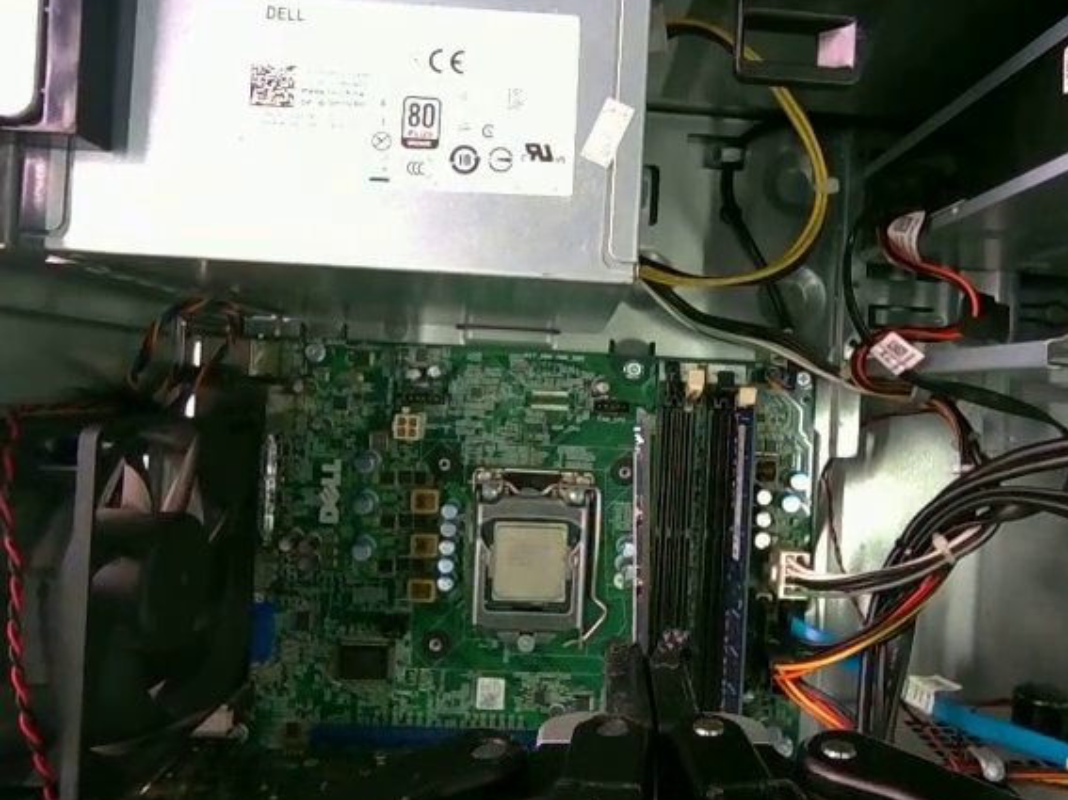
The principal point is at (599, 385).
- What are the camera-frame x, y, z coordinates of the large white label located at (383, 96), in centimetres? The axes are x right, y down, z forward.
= (-5.0, -6.6, 17.1)
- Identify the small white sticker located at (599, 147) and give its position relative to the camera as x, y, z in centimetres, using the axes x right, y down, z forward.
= (0.0, -5.5, 17.3)
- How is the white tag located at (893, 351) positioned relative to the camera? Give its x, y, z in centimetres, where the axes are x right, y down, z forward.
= (9.8, -1.1, 24.7)
